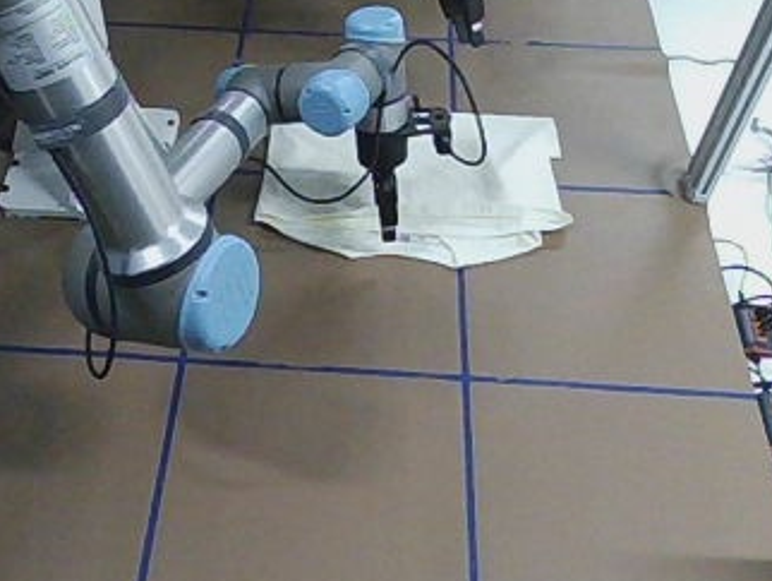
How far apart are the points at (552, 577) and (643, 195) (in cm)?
71.3
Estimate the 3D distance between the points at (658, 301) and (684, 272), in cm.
8.1
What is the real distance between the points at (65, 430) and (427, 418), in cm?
48.6
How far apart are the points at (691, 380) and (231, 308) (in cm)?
72.1
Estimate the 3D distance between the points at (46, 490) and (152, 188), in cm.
50.2
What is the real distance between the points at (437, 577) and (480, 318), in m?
0.419
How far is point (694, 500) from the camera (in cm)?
112.2
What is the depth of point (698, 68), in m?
1.807
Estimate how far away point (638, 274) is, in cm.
134.5
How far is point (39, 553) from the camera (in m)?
1.081
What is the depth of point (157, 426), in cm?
118.8
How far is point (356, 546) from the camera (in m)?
1.086
